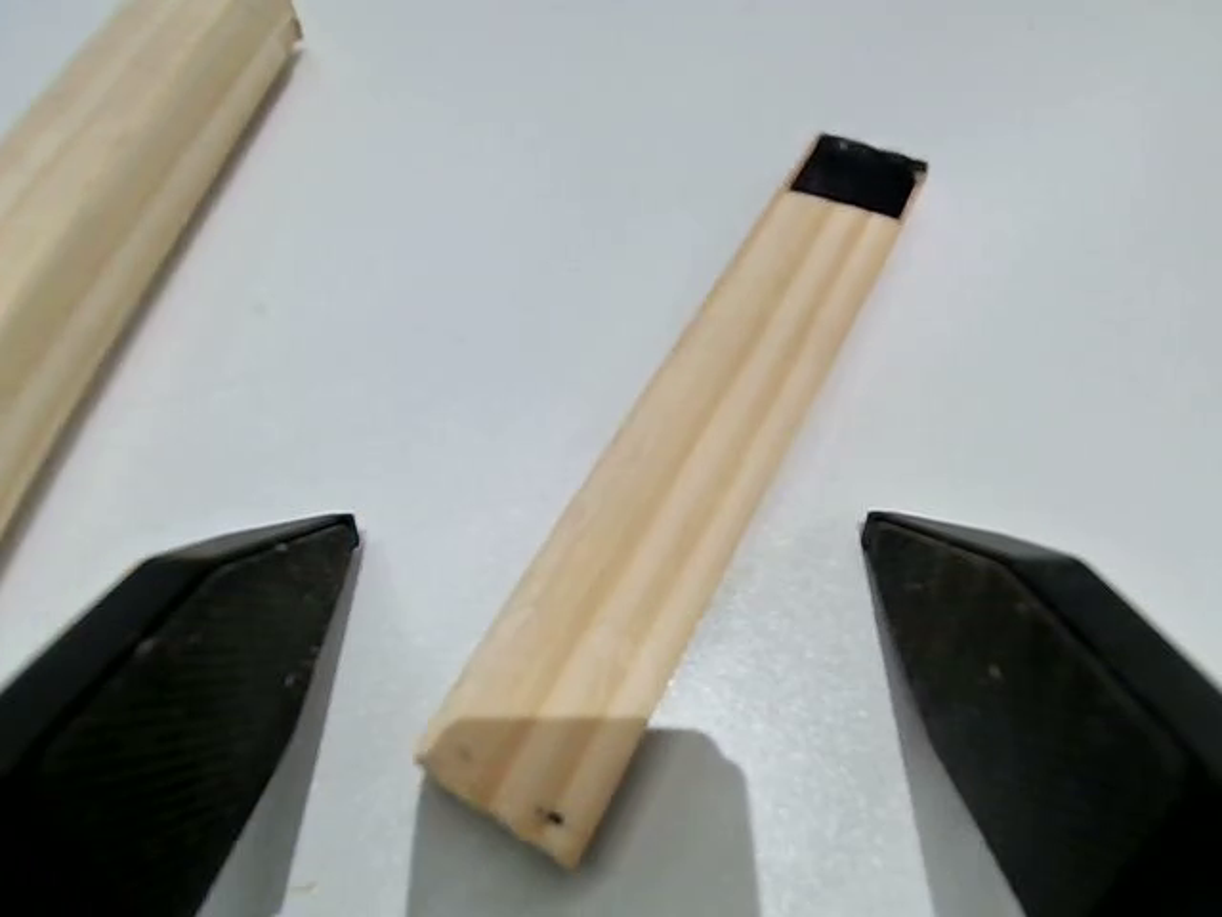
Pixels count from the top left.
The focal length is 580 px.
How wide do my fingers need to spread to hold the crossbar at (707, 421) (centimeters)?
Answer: About 2.7 centimeters
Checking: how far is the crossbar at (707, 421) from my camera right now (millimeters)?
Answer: About 102 millimeters
